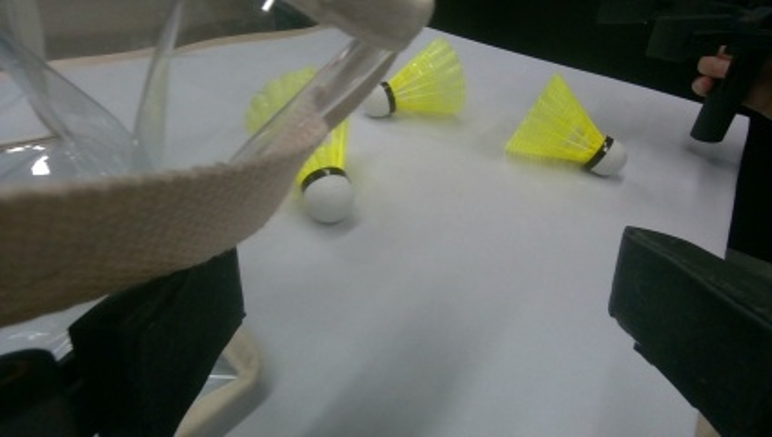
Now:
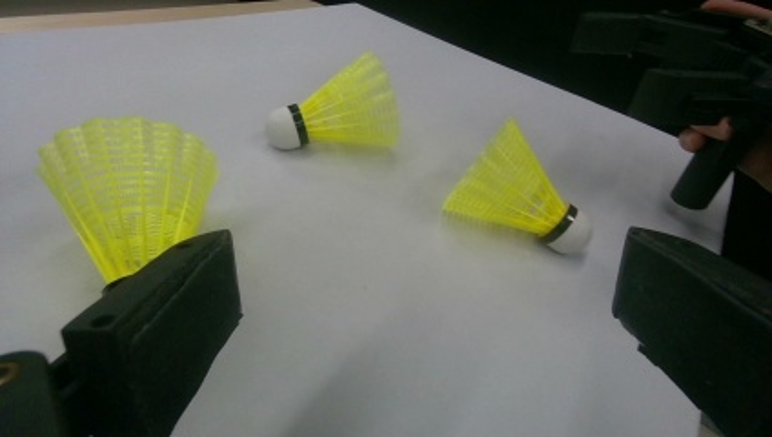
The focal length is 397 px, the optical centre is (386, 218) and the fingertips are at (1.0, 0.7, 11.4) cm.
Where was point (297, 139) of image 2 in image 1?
[388, 107]
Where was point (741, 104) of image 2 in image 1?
[733, 35]
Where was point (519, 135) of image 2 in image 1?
[564, 84]
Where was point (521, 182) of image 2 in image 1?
[568, 118]
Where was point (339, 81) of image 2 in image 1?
[418, 61]
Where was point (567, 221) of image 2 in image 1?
[605, 148]
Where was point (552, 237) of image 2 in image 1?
[594, 162]
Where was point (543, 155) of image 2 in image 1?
[583, 102]
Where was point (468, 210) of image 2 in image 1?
[528, 145]
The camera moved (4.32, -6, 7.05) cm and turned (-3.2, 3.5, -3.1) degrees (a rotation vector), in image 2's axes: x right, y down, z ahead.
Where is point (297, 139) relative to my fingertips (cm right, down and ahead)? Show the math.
In image 1: (388, 107)
Lens distortion: small
With the camera's turn undone = (388, 107) rotated by (3.2, -3.5, 3.1) degrees = (370, 82)
Shift in x = 370 − 297 = 73 px
Pixels from centre = 370 − 386 = -16 px
Depth = (focal length × move right − pixels from centre × move ahead) / shift = (397 × 4.32 − (-16) × 7.05) / 73 = (1715.04 − (-112.8)) / 73 = 1827.84 / 73 = 25.0 cm
Right of the camera = (x − centre x) × depth / focal length = (297 − 386) × 25.0 / 397 = -5.6 cm
Down from the camera = (y − centre y) × depth / focal length = (139 − 218) × 25.0 / 397 = -5.0 cm
From the fingertips = (right, down, depth) − fingertips = (-5.6, -5.0, 25.0) − (1.0, 0.7, 11.4) = (-6.6, -5.7, 13.6) cm
Between the fingers? no
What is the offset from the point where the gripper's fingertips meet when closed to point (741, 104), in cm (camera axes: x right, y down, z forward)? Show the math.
In image 1: (733, 35)
Lens distortion: small
With the camera's turn undone = (733, 35) rotated by (3.2, -3.5, 3.1) degrees = (710, 36)
Shift in y = 36 − 104 = -68 px
Pixels from centre = 36 − 218 = -182 px
Depth = (focal length × move down − pixels from centre × move ahead) / shift = (397 × (-6) − (-182) × 7.05) / (-68) = (-2382 − (-1283.1)) / (-68) = -1098.9 / (-68) = 16.2 cm
Right of the camera ≈ 14.7 cm
Down from the camera ≈ -4.7 cm
From the fingertips = (right, down, depth) − fingertips = (14.7, -4.7, 16.2) − (1.0, 0.7, 11.4) = (13.7, -5.4, 4.8) cm
Between the fingers? no
